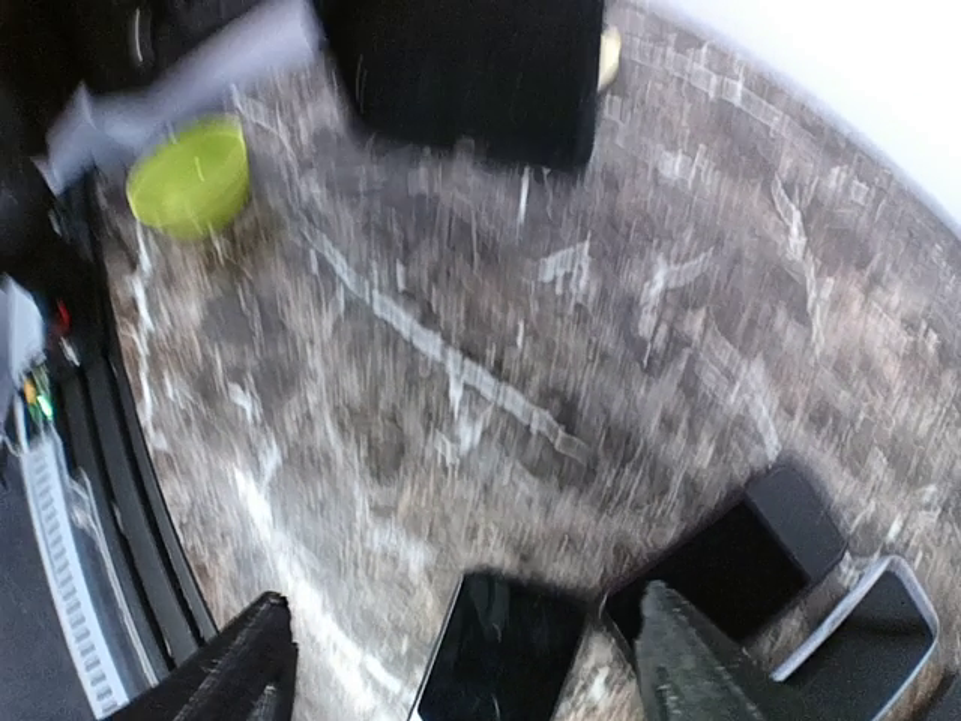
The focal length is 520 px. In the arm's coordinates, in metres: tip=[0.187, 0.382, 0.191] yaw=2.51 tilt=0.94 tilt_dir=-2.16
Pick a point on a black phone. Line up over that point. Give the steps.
Black phone: at (873, 645)
Where the gripper would land: (492, 617)
Gap right in the picture: about 0.224 m
Gap up in the picture: about -0.049 m
Picture right, in the arm's axes = (cos(yaw), sin(yaw)) = (cos(2.51), sin(2.51)) = (-0.807, 0.590)
Picture up, in the arm's axes = (-sin(yaw), cos(yaw)) = (-0.590, -0.807)
Move = gap right * picture right + gap up * picture up = 0.224 * (-0.807, 0.590) + (-0.049) * (-0.590, -0.807) = (-0.152, 0.172) m
Goal = tip + move = (0.187, 0.382) + (-0.152, 0.172) = (0.035, 0.554) m
Length of the move = sqrt((-0.152)^2 + 0.172^2) = 0.230 m
Already lined up (within 0.02 m)? 0.230 >= 0.02, so no
